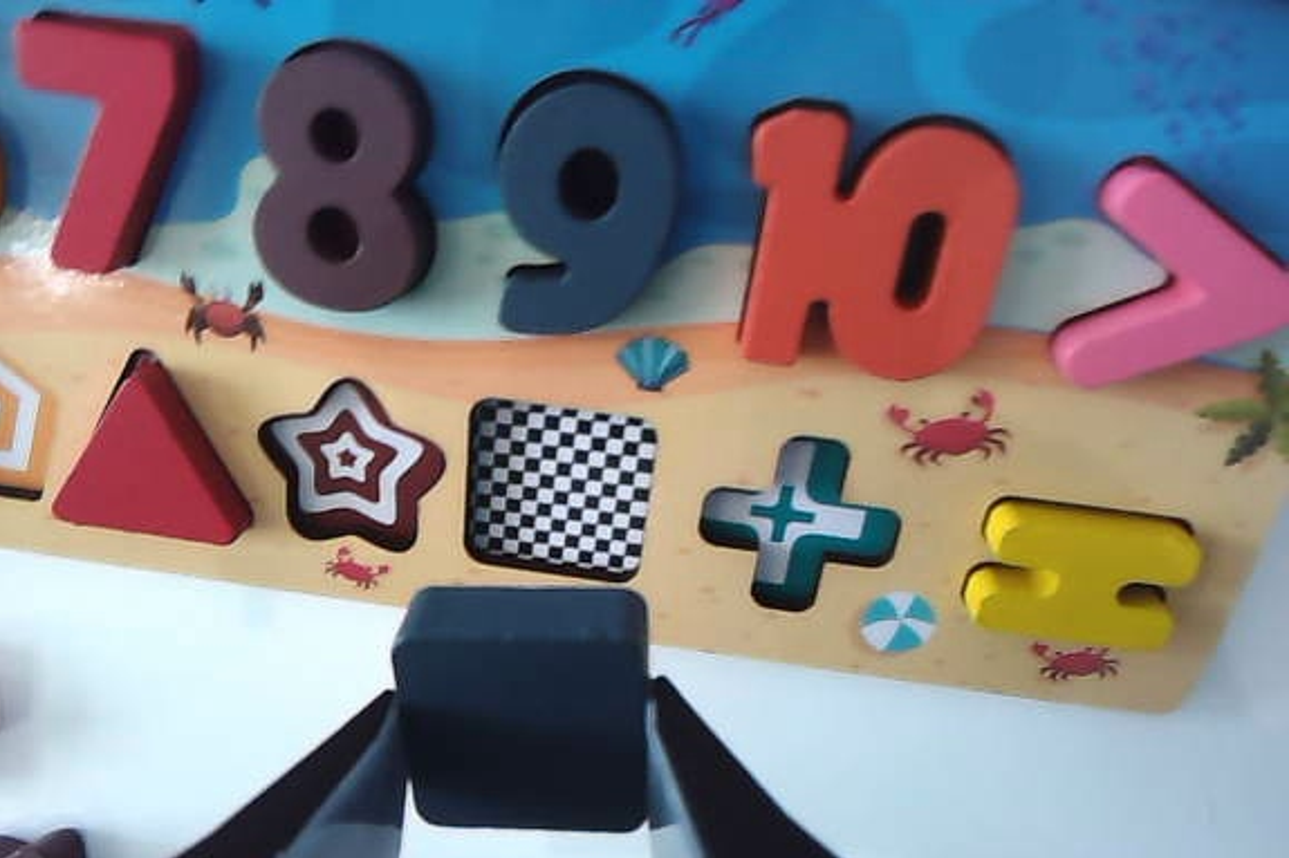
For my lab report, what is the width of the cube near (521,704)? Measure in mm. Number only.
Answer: 29
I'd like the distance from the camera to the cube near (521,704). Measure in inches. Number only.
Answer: 4.6
